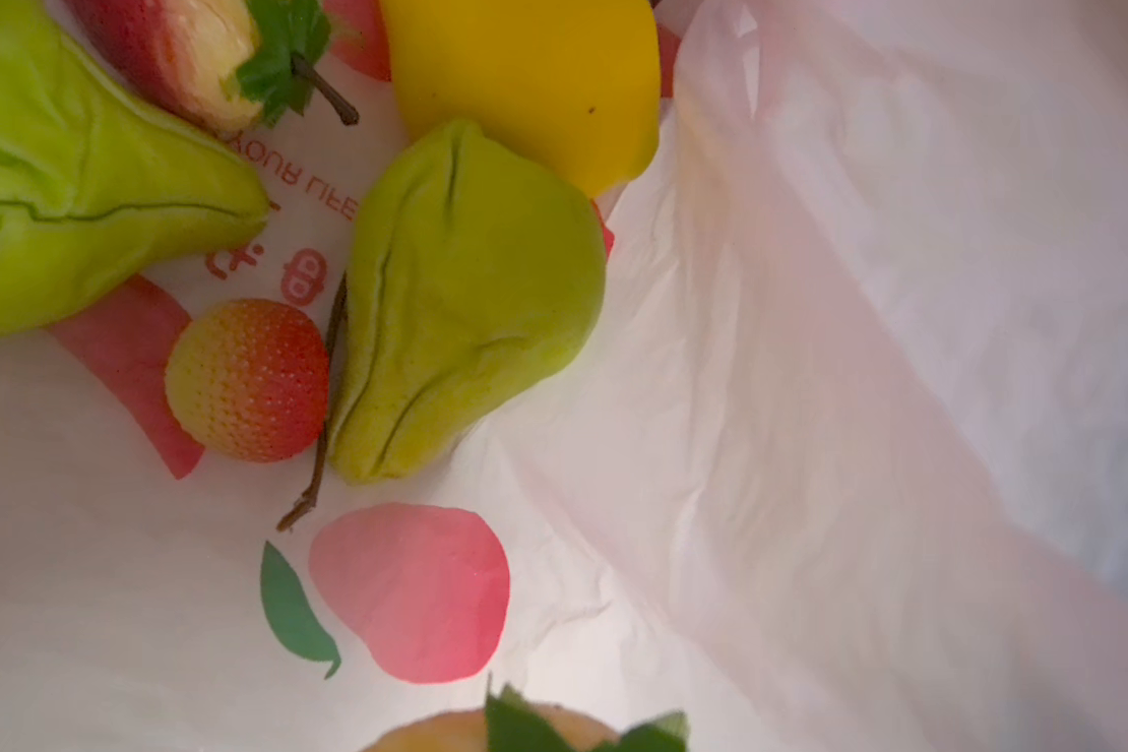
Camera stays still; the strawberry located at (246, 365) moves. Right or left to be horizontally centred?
right

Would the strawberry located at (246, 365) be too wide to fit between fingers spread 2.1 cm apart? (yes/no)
yes

